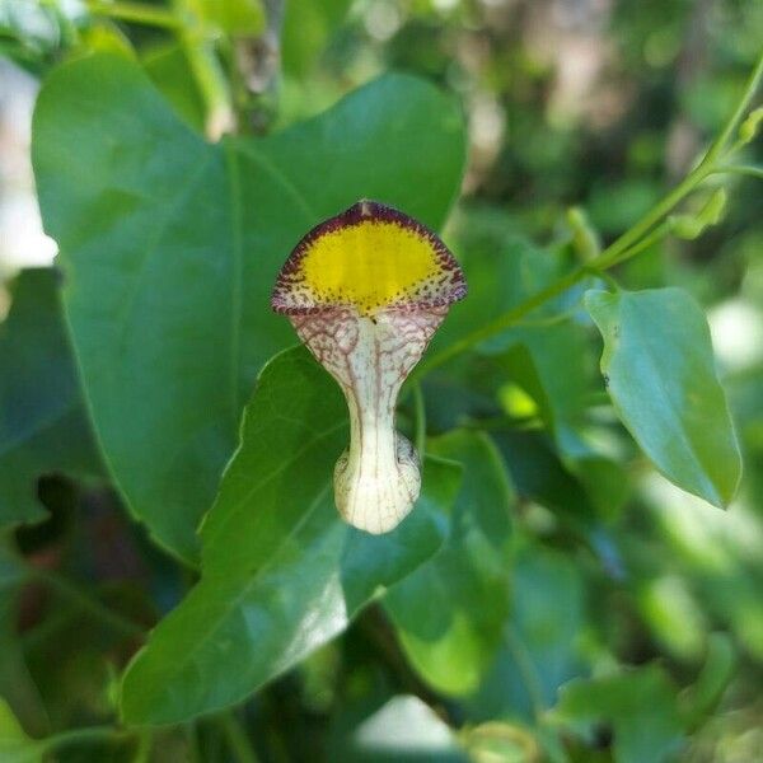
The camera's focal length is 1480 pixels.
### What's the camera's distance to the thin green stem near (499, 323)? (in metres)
The camera is 0.210 metres from the thin green stem near (499, 323).

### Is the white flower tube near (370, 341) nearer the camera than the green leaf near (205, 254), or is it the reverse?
The white flower tube, by the look of it.

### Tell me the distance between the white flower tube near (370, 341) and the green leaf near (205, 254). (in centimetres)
I get 4.2 centimetres.

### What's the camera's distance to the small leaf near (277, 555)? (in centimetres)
The camera is 20.1 centimetres from the small leaf near (277, 555).

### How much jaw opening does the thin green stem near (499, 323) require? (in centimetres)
My estimate is 0.2 centimetres.

